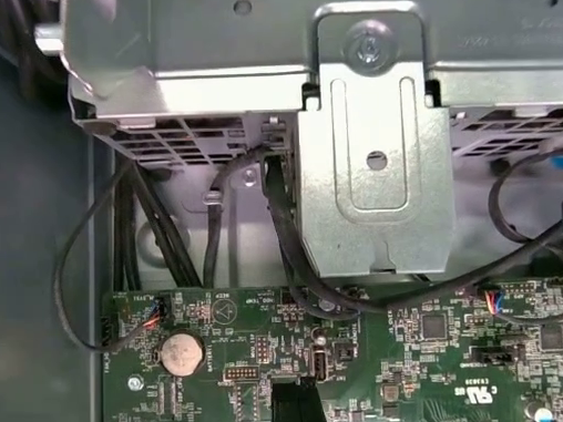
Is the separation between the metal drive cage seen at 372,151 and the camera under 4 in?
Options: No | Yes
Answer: No
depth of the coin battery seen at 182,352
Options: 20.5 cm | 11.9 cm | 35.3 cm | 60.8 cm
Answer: 20.5 cm
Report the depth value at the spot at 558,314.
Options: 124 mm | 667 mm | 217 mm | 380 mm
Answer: 217 mm
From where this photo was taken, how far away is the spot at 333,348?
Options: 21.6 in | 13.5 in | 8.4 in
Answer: 8.4 in
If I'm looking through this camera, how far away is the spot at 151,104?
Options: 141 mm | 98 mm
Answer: 141 mm
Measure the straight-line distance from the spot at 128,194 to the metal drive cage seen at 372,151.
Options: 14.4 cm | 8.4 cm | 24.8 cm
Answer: 14.4 cm
